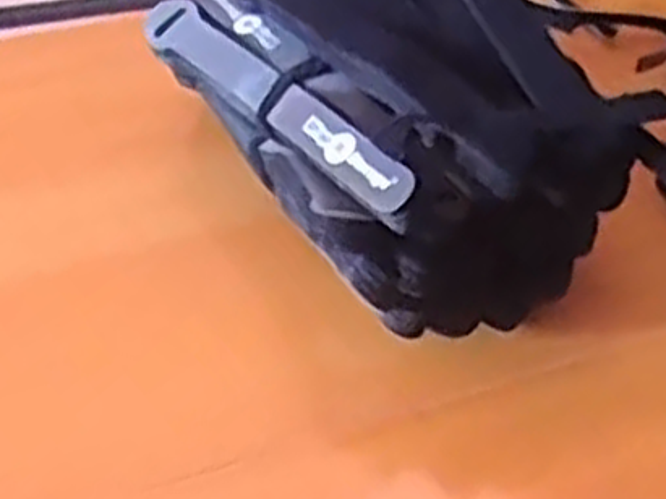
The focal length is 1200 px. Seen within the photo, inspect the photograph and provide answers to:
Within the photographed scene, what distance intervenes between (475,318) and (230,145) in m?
0.153

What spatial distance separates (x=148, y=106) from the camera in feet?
1.966

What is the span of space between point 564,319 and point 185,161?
0.195 m

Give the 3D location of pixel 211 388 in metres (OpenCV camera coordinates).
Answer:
(-0.050, 0.057, 0.503)

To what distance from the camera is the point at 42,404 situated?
1.583 feet

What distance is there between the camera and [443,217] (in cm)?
45.5

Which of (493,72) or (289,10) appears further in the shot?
(289,10)

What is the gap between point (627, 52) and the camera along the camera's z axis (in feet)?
2.147

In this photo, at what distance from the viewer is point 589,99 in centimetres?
44.3

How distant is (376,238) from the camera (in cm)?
45.9

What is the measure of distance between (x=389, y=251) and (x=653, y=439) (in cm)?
14.4

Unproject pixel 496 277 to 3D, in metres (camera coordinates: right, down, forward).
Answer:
(0.070, 0.012, 0.509)

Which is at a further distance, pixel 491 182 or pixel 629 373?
pixel 629 373

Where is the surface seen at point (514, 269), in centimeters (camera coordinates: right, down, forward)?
(7.7, 0.9, 50.8)

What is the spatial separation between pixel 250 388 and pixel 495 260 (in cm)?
11.6

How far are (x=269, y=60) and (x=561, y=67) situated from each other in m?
0.137

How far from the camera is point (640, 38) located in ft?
2.147

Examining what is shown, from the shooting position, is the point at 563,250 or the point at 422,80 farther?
the point at 563,250

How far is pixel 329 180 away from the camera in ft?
1.537

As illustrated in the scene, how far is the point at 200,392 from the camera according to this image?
1.644 feet

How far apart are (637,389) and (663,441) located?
0.080 feet
